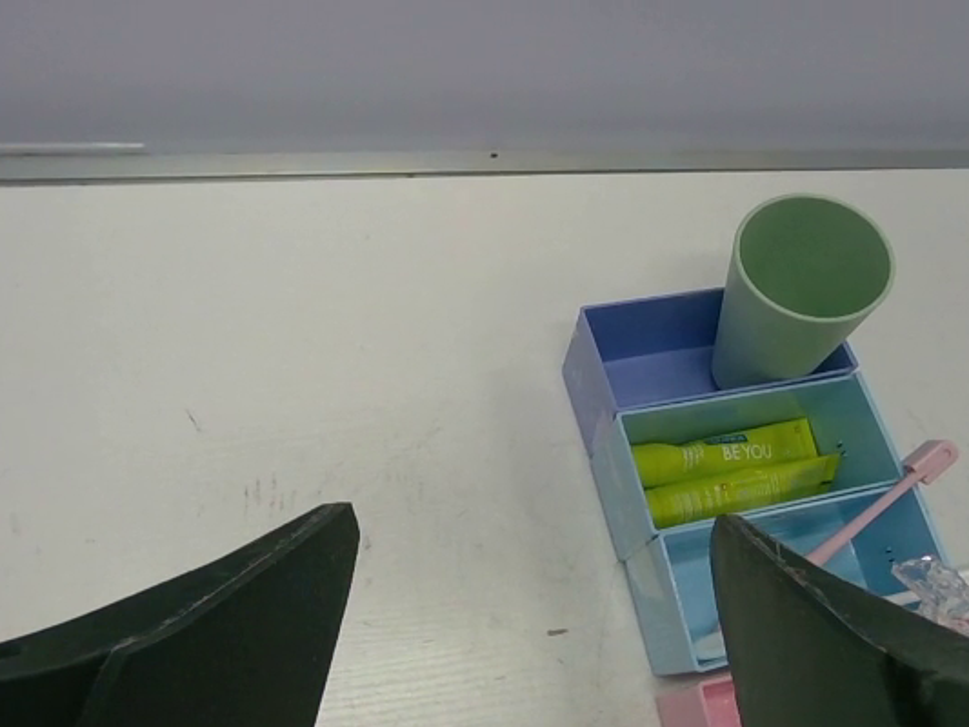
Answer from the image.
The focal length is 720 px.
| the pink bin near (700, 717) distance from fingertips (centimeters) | 25 |
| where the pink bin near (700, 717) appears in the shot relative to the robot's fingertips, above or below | below |
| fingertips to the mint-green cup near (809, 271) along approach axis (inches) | 11 |
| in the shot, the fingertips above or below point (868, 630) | above |
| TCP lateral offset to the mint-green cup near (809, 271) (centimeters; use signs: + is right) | 16 |
